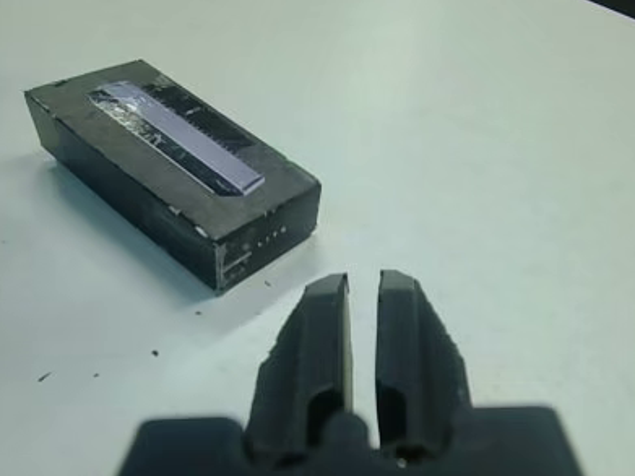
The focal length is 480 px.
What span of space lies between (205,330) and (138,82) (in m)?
0.129

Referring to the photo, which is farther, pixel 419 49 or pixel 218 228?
pixel 419 49

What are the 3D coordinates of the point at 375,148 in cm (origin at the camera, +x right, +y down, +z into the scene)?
(3.2, -4.8, 27.0)

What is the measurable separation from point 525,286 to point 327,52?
9.03 inches

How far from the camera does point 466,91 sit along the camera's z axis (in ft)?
1.115

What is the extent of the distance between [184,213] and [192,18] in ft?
0.801

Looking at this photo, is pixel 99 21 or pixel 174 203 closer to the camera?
pixel 174 203

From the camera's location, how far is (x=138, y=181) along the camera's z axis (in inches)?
7.32

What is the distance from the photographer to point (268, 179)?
0.195 meters

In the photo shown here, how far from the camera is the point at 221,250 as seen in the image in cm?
17.2

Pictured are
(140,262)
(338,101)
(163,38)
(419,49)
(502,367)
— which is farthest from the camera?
(419,49)

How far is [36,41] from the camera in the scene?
31.4 centimetres

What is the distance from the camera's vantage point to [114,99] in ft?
0.730

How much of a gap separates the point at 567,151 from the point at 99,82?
0.844ft

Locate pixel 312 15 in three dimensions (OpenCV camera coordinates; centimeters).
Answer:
(-0.3, -17.2, 40.4)

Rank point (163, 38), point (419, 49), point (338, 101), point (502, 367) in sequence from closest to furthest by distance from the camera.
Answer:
1. point (502, 367)
2. point (338, 101)
3. point (163, 38)
4. point (419, 49)

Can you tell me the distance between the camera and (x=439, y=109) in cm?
31.4

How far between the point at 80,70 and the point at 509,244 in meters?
0.250

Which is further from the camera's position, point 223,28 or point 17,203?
point 223,28

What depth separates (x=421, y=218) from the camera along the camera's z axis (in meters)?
0.228

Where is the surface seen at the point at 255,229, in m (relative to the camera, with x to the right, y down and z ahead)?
(-0.022, -0.003, 0.181)

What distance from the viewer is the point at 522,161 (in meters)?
0.280

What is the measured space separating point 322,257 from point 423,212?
0.061 m
